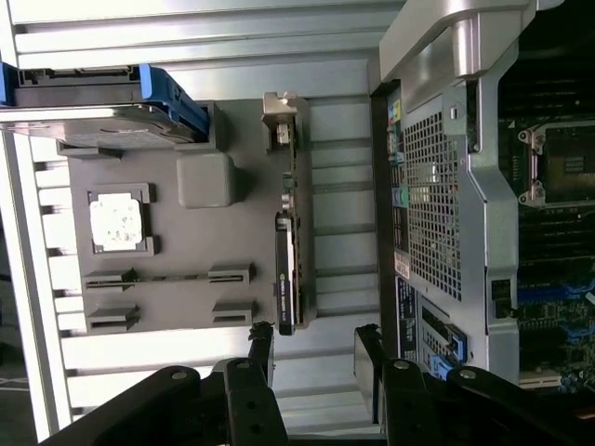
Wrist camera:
Given pixel (580,318) and pixel (206,105), return the one farther from the camera.
(A) pixel (580,318)
(B) pixel (206,105)
(A)
Given pixel (465,137) and pixel (279,72), return the one farther from the camera.
(A) pixel (465,137)
(B) pixel (279,72)
(B)
Given pixel (109,313) and pixel (471,131), return the one farther from the camera.
(A) pixel (471,131)
(B) pixel (109,313)
(B)
What's the range from the camera to pixel (270,162)?
(A) 332 mm
(B) 665 mm
(C) 1332 mm
(A)
